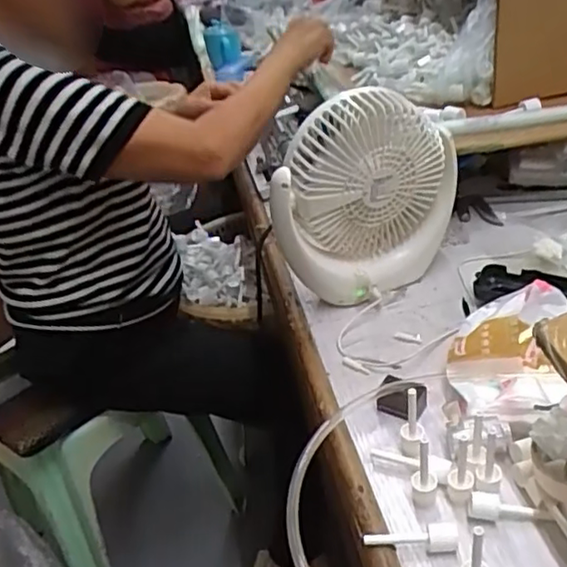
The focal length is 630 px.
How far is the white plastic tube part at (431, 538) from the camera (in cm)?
43.8
